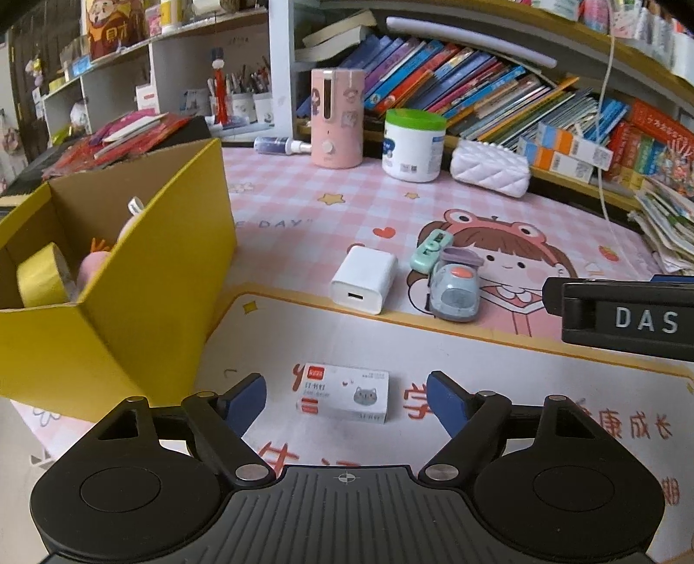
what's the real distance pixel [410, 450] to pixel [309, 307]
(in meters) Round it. 0.14
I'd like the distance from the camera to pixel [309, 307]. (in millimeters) 266
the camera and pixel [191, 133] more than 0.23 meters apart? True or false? true
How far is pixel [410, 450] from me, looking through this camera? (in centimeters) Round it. 18
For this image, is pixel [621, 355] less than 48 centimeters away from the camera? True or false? true
